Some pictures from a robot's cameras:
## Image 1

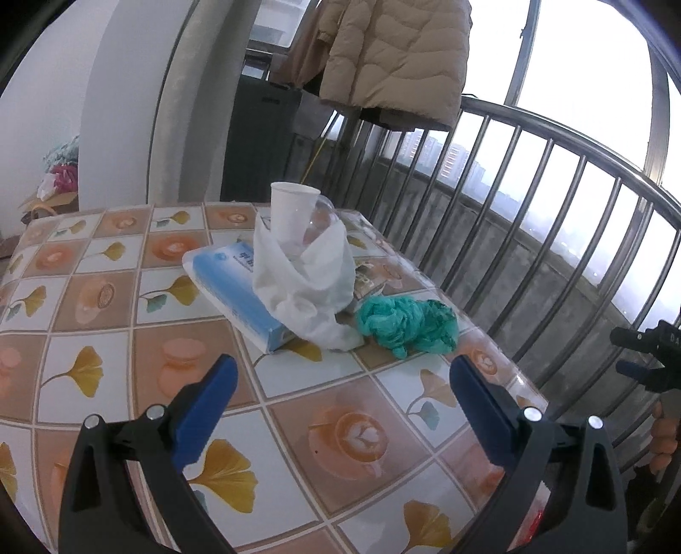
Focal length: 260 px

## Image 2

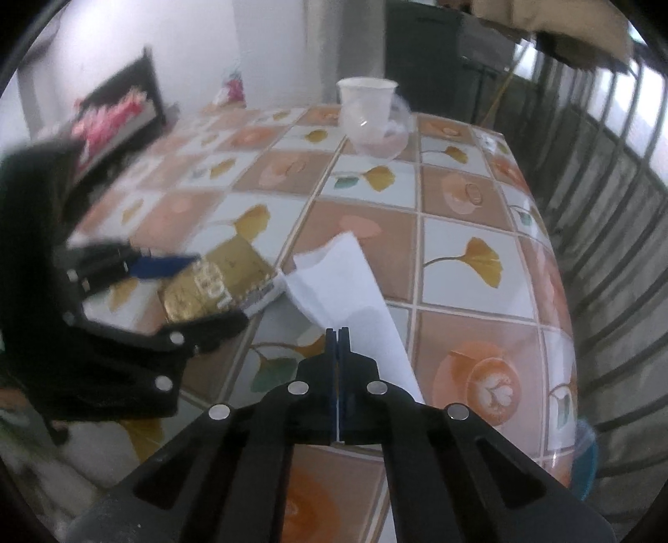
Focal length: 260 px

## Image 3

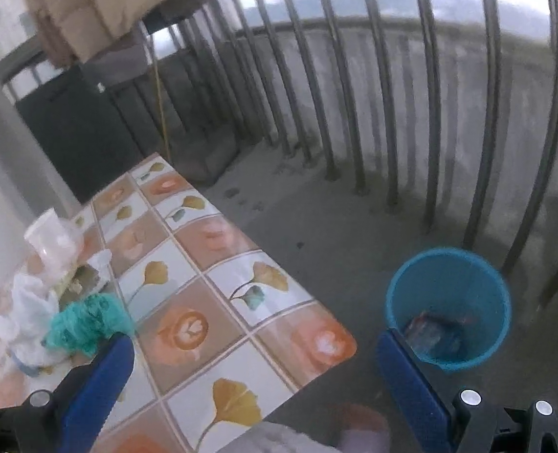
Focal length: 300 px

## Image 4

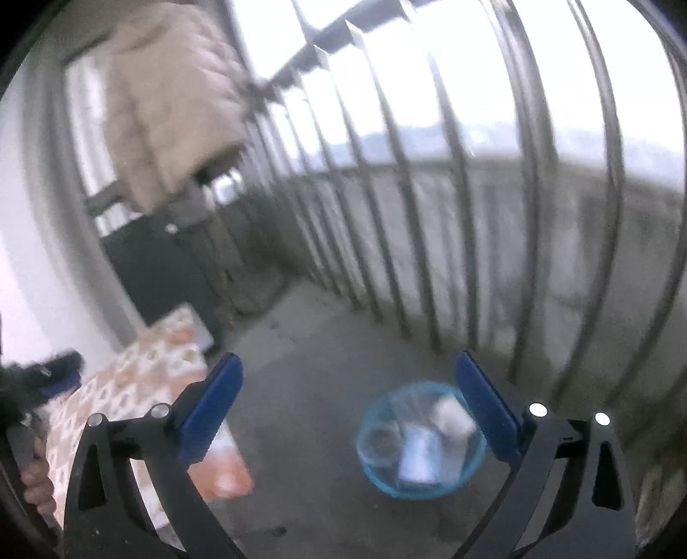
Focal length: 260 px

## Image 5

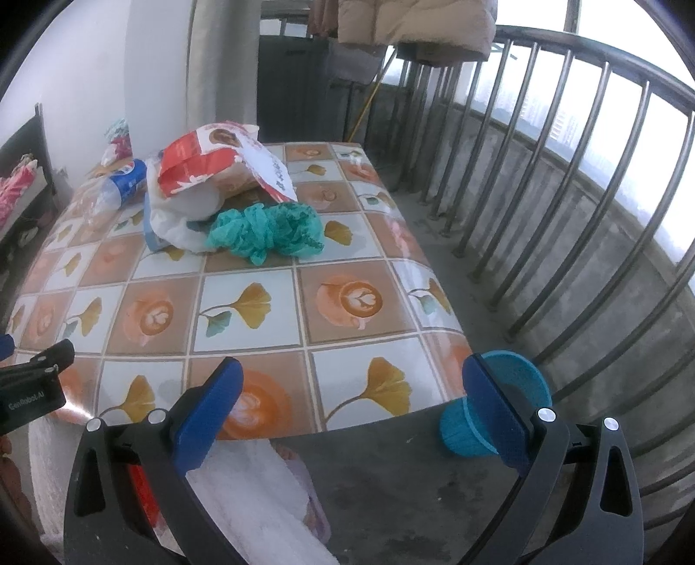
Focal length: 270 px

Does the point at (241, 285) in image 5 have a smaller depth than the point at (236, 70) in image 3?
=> yes
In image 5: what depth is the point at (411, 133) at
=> ~56.8 in
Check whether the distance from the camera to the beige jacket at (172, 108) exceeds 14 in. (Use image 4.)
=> yes
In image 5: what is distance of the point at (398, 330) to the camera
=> ~9.5 in
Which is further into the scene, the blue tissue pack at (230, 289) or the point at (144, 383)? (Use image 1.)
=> the blue tissue pack at (230, 289)
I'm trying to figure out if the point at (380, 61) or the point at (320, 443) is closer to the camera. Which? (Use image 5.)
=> the point at (320, 443)
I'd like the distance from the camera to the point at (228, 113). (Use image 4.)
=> ~25.6 in
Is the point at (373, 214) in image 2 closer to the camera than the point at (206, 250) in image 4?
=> yes
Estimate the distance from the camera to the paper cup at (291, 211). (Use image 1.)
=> ~14.3 in
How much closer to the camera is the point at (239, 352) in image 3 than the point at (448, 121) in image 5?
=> 34.6 in
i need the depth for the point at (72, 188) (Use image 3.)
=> ~38.9 in
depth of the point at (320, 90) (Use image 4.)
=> ~24.3 in
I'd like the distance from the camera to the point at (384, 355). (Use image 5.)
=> ~8.7 in
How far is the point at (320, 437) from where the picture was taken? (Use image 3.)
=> ~21.2 in
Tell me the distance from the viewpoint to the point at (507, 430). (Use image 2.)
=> ~4.4 in
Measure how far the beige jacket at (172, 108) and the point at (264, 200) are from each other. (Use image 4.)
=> ~33.6 in
